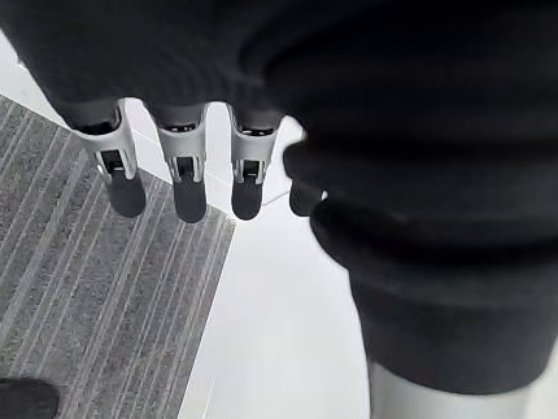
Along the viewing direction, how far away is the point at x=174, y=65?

about 70 millimeters

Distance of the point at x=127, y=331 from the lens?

about 568 millimeters

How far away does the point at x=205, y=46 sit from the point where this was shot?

about 63 millimeters

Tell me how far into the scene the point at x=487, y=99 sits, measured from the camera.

about 44 millimeters

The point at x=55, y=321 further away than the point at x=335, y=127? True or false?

true

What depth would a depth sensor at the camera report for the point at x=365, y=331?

about 65 millimeters

